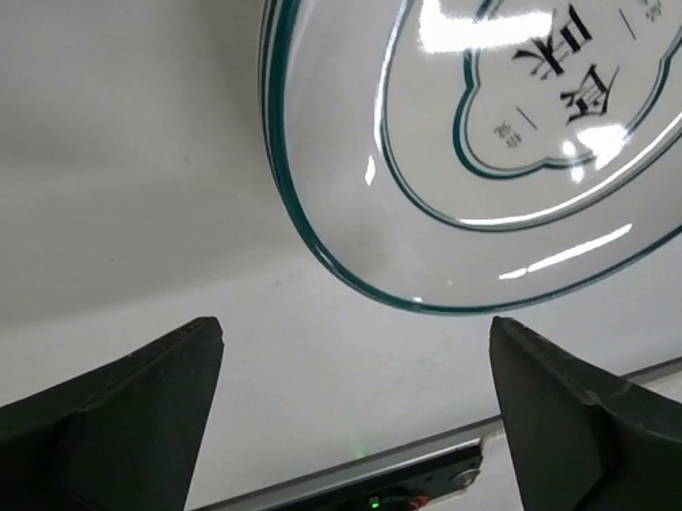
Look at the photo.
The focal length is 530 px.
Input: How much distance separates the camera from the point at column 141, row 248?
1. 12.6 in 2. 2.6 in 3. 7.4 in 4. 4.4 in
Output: 3.
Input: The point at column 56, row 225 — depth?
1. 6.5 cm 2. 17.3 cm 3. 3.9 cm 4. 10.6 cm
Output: 2.
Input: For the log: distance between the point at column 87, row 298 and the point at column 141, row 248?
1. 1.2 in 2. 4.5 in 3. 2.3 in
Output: 1.
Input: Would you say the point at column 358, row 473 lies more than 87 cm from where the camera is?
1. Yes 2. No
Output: 2.
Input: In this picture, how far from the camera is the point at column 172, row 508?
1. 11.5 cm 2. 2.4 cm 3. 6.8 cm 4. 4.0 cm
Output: 1.
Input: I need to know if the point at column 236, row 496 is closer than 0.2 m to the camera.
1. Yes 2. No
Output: 2.
